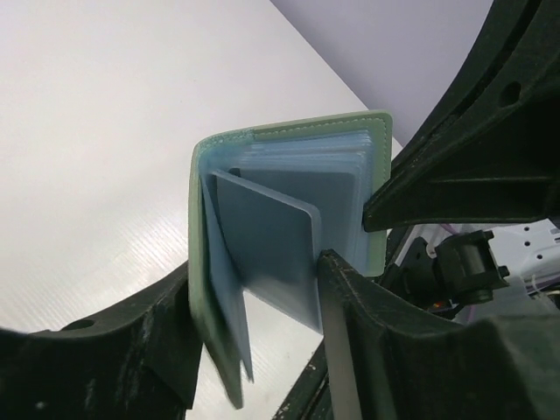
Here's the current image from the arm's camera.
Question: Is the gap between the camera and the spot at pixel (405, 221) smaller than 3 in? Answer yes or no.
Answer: No

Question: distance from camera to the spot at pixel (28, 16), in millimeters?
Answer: 413 mm

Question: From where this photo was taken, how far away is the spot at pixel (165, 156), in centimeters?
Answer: 42.3 cm

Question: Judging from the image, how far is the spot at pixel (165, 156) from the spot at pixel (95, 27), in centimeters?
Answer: 21.0 cm

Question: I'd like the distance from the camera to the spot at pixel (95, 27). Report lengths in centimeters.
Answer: 45.5 cm

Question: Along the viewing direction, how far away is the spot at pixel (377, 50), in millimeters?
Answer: 666 mm

